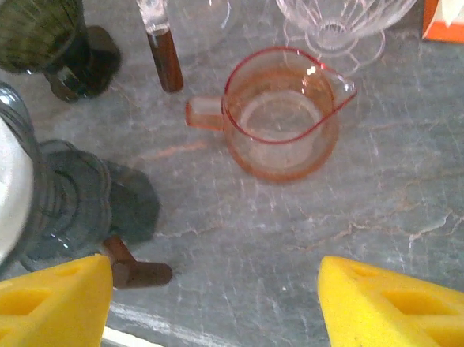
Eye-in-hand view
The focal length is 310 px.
[request] Switching this landscape shot to portrait by rotating it 90 degrees to the left, is the grey dripper at x=69, y=206 below or above the empty pink jug at x=282, y=119?
[reply] Below
[request] If the items were listed from top to bottom as they appear in the image, would the empty pink jug at x=282, y=119 come after the grey dripper at x=69, y=206?
[reply] No
[request] Would the grey dripper at x=69, y=206 be in the half of this photo touching the neighbouring image if the neighbour went on the right?
[reply] No
